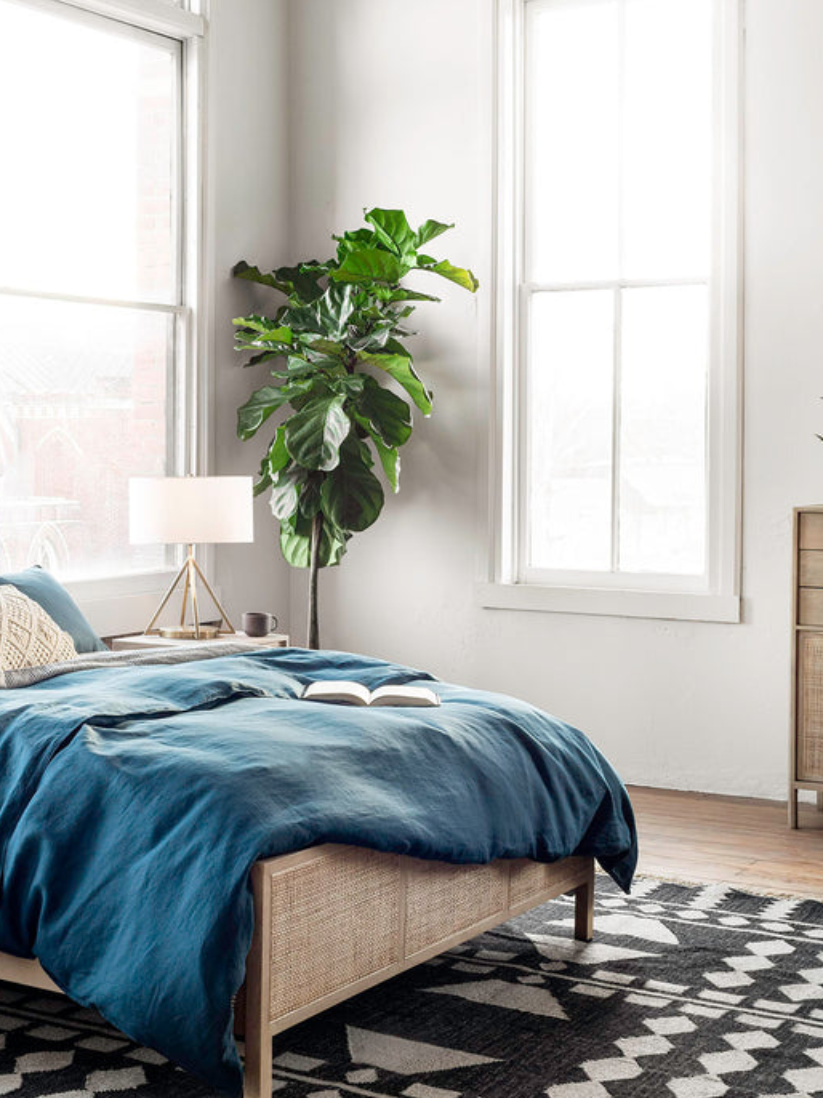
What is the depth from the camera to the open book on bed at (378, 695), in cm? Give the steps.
Opposite edges: (304, 690), (439, 699)
Real size across the view: about 33.7 cm
Size in pixels = sqrt((439 - 304)^2 + (699 - 690)^2) = 135 px
Focal length: about 1770 px
Distance = focal length * real size / size in pixels = 1770 * 33.7 / 135 = 441.8 cm
